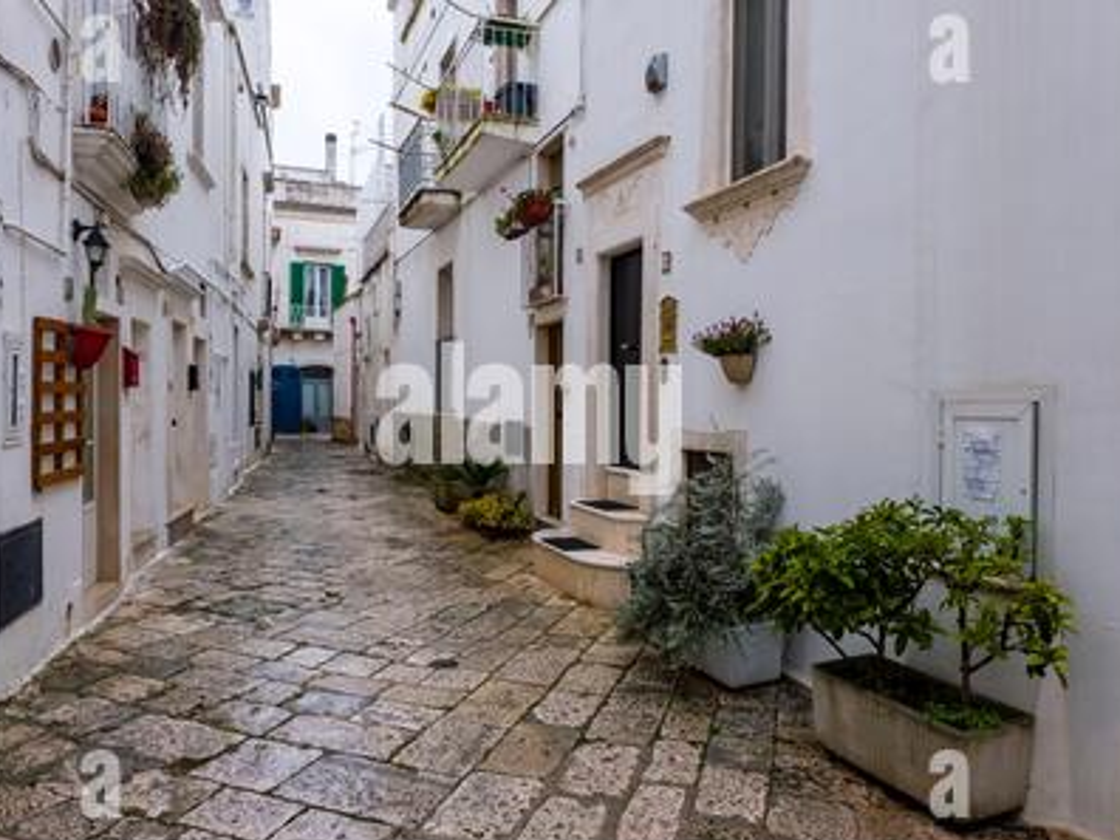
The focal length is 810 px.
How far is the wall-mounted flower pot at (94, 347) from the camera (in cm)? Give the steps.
Endpoints: (89, 325), (89, 369)
Actual size ≈ 26.2 cm
Apparent size = 369 - 325 = 44 px
Distance from the camera = focal length × actual size / apparent size = 810 × 26.2 / 44 = 482.3 cm
